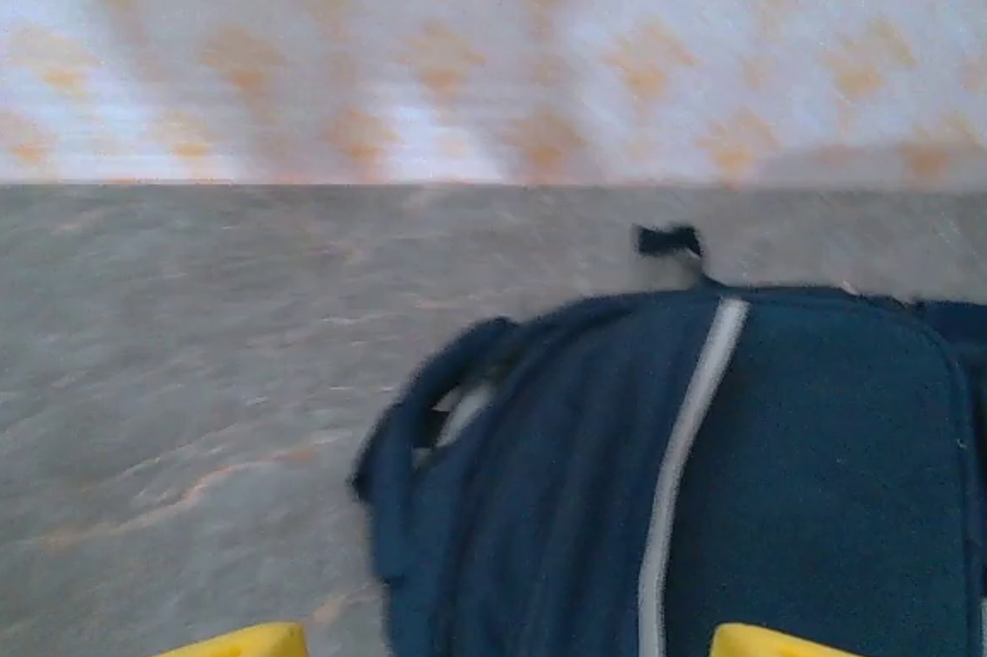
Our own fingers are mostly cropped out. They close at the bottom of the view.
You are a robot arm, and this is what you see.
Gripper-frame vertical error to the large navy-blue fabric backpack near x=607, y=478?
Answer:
77 millimeters down
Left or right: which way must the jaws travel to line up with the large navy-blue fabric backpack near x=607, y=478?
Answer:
right
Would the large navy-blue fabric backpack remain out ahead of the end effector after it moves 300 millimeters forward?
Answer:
no
